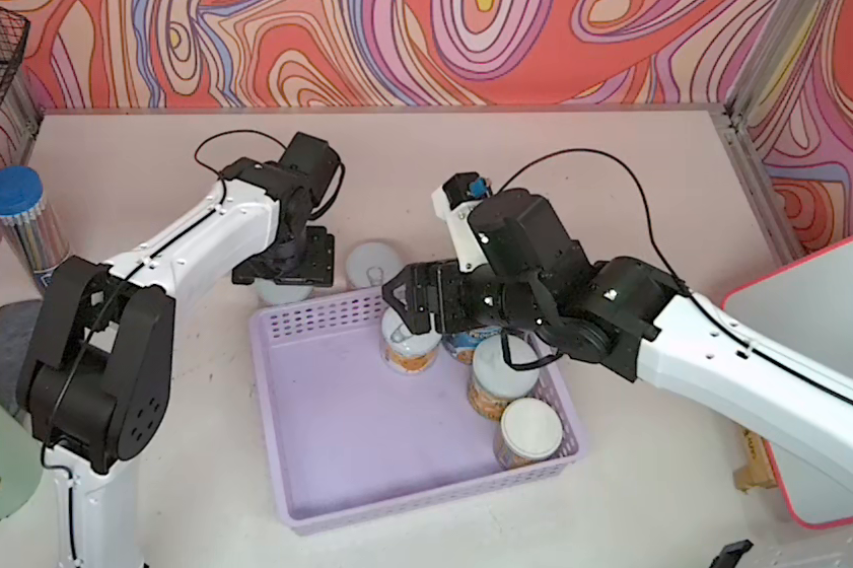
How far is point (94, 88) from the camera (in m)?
1.23
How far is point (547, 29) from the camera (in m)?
1.15
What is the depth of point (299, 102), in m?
1.26
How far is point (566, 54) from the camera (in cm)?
118.6
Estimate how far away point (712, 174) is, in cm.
115.9
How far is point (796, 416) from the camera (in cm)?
46.6
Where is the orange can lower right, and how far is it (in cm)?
(528, 428), 81.2 cm
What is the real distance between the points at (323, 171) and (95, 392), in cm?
35.3
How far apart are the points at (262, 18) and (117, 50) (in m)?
0.24
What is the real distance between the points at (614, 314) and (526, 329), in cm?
10.5
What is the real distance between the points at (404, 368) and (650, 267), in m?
0.42
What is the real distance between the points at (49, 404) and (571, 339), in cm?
38.1
